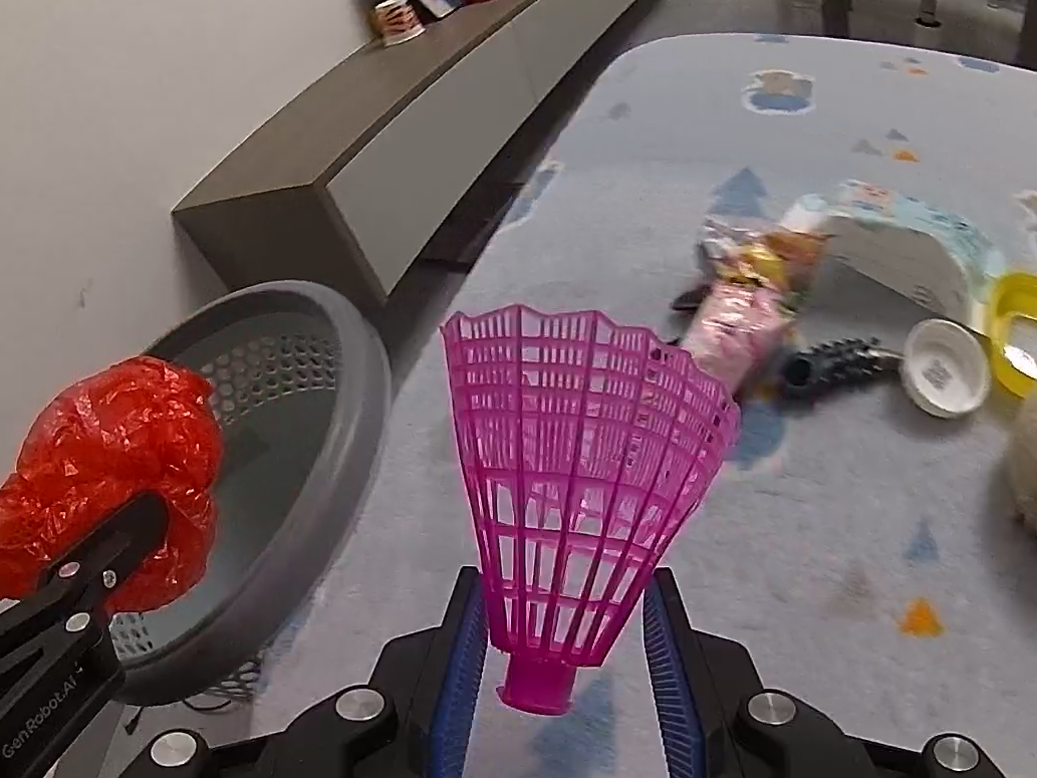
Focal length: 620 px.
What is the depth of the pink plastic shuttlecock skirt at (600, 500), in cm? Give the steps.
Actual size: about 4.3 cm
Opposite edges: (471, 519), (708, 485)
Size in pixels = sqrt((708 - 471)^2 + (519 - 485)^2) = 239 px
Depth = focal length * actual size / size in pixels = 620 * 4.3 / 239 = 11.2 cm
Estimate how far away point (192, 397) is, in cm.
17.9
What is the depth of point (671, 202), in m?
0.334
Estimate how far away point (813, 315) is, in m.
0.264
